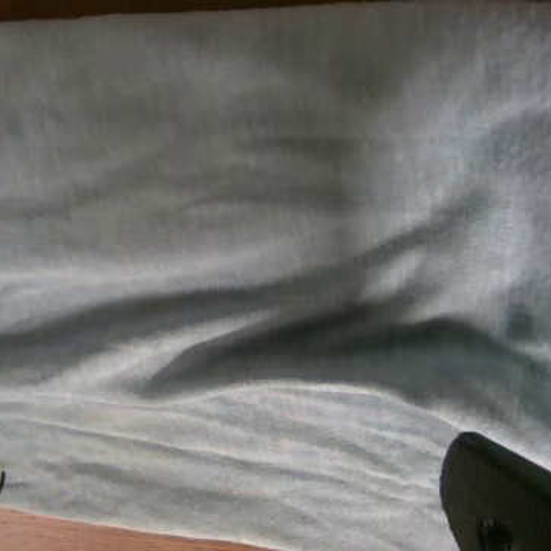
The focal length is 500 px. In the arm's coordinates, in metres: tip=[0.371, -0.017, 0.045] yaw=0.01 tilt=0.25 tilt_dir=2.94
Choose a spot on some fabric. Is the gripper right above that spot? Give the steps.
Fabric: pixel (224, 251)
Spot straight below the gripper: (261, 328)
Offset right in the picture ≈ -0.012 m
Offset up in the picture ≈ 0.022 m
Picture right, in the arm's axes = (cos(yaw), sin(yaw)) = (cos(0.01), sin(0.01)) = (1.000, 0.010)
Picture up, in the arm's axes = (-sin(yaw), cos(yaw)) = (-0.010, 1.000)
Move = offset right * picture right + offset up * picture up = -0.012 * (1.000, 0.010) + 0.022 * (-0.010, 1.000) = (-0.012, 0.022) m
Target = tip + move = (0.371, -0.017) + (-0.012, 0.022) = (0.359, 0.005) m
Length of the move = sqrt((-0.012)^2 + 0.022^2) = 0.025 m
Lined up (within 0.02 m)? 0.025 >= 0.02, so no
